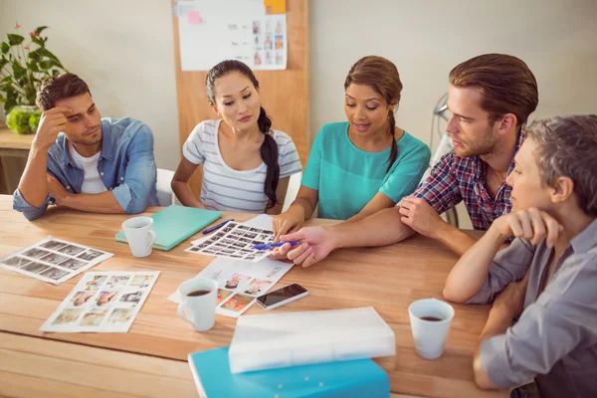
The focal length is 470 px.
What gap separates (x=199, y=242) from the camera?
139cm

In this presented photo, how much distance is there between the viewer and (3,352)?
919 millimetres

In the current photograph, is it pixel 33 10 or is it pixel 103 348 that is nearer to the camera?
pixel 103 348

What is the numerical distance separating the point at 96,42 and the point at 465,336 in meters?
3.11

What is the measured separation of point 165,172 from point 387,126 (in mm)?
986

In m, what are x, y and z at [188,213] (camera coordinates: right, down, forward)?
(-0.37, 0.05, 1.59)

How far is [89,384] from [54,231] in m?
0.81

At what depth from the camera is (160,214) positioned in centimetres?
158

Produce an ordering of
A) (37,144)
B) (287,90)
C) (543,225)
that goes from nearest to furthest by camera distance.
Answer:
(543,225) < (37,144) < (287,90)

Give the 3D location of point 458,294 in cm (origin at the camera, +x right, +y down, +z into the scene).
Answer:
(36, 21, 105)

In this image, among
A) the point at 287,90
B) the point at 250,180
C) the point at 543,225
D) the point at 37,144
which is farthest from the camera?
the point at 287,90

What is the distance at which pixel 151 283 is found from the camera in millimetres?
1155

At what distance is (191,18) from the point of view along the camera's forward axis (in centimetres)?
290

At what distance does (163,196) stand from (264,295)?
1.09m

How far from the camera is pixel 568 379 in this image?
938mm

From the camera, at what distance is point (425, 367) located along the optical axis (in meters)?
0.85

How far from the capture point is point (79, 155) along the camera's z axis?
1.83 m

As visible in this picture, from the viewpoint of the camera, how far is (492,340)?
85 cm

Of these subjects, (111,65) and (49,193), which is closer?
(49,193)

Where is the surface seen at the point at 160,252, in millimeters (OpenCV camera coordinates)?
(-392, 151, 1327)

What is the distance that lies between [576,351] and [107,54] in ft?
10.5

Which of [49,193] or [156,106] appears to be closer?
[49,193]

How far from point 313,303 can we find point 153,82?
2535 mm
